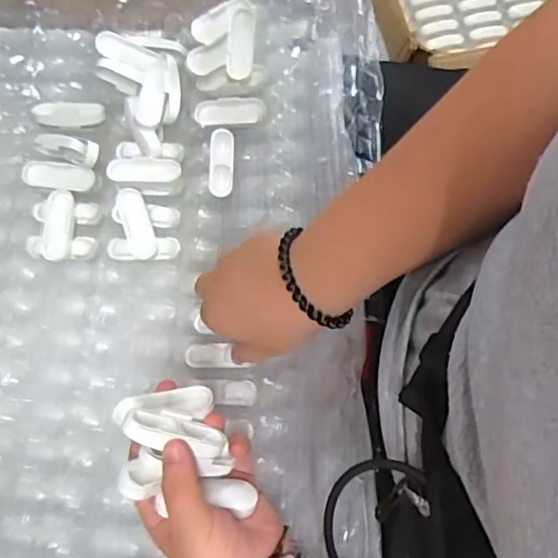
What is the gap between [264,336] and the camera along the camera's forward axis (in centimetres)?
41.5

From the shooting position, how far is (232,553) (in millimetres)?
351

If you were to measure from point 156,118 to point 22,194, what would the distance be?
14.5 cm

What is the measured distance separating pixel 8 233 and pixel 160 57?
21.4cm

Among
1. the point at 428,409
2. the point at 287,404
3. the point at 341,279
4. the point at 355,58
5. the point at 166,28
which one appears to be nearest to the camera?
the point at 428,409

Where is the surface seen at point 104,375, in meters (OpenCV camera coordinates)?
(-0.150, 0.082, 0.507)

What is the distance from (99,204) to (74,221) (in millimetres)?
26

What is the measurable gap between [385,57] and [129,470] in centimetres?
62.1

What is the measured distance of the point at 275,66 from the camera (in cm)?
54.4

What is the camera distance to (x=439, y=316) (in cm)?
35.7

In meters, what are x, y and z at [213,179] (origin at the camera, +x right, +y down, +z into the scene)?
(-0.060, -0.090, 0.534)

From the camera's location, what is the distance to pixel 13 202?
0.545 m

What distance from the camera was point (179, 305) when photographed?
0.524 meters

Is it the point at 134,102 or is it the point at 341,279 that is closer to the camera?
the point at 341,279

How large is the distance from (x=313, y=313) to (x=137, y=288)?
0.694ft

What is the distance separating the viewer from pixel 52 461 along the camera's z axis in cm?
47.9

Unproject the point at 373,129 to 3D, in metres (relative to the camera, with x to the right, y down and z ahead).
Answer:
(0.079, -0.125, 0.494)

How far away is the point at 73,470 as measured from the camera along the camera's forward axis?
0.474 m

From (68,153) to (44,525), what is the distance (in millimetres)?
313

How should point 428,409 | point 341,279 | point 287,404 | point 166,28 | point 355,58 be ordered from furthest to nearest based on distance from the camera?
point 166,28 > point 355,58 > point 287,404 > point 341,279 > point 428,409

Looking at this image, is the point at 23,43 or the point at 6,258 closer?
the point at 6,258

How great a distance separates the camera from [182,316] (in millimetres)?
522
